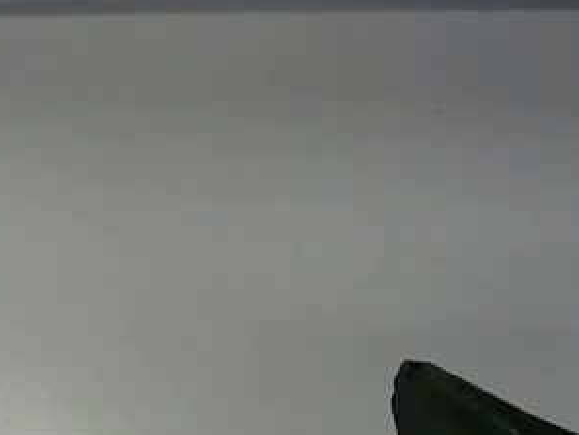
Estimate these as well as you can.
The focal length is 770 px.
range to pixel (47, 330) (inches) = 19.0
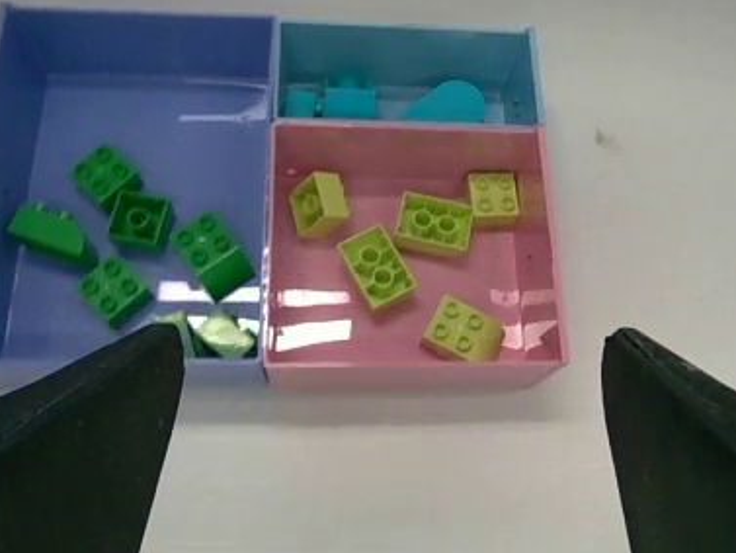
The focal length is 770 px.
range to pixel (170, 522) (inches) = 17.6
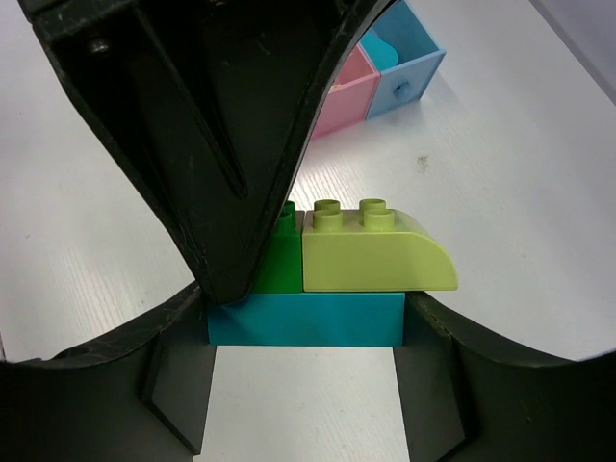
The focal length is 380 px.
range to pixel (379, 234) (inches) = 4.6
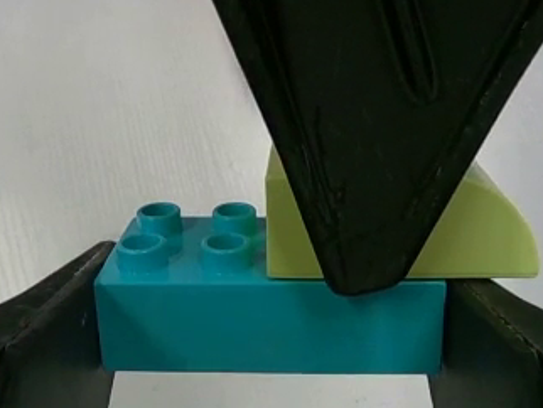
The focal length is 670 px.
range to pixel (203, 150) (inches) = 15.0
